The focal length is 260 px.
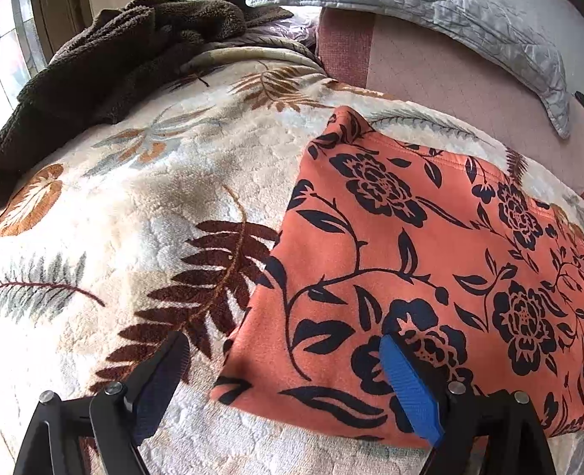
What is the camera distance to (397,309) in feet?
0.41

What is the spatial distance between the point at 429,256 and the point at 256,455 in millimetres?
151

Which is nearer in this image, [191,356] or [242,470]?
[242,470]

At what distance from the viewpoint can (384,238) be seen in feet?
0.47

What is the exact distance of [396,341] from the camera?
9.8 centimetres

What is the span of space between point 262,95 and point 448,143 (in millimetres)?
247

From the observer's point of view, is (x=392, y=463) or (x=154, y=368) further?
(x=392, y=463)

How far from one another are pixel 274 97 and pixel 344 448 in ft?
1.17

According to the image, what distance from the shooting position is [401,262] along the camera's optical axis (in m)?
0.14

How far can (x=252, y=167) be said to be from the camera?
0.22 m

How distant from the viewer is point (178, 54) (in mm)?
320

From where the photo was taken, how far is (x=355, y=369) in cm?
10.6

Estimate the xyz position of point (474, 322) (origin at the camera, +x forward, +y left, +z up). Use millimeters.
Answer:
(122, -111, -48)

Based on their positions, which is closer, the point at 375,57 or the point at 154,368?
the point at 154,368

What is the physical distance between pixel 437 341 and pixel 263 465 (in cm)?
11.4

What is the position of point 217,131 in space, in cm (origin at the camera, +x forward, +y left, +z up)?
(23.9, 7.3, 10.8)

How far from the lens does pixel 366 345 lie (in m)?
0.11

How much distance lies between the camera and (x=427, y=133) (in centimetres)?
28.7

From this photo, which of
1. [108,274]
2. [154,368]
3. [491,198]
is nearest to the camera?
[154,368]

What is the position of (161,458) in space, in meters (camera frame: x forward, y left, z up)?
(0.085, 0.068, -0.114)

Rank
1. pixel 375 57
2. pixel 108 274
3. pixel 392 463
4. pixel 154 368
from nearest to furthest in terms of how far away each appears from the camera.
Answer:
pixel 154 368 < pixel 392 463 < pixel 108 274 < pixel 375 57

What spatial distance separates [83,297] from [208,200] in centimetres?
11.7

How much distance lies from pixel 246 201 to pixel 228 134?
93 millimetres
